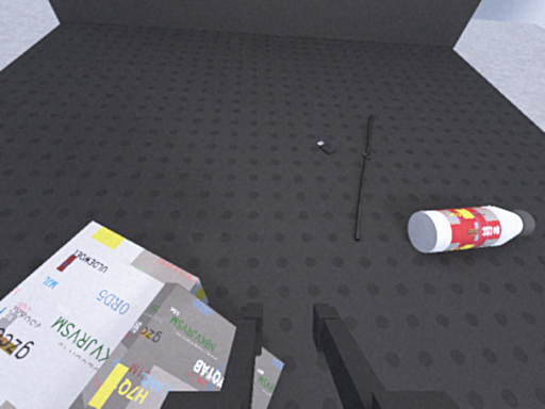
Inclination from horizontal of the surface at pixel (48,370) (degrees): 0°
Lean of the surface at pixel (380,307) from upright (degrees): 90°
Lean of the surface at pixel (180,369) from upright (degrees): 49°
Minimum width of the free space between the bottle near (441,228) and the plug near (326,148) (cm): 14 centimeters
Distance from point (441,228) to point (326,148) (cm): 18 centimeters
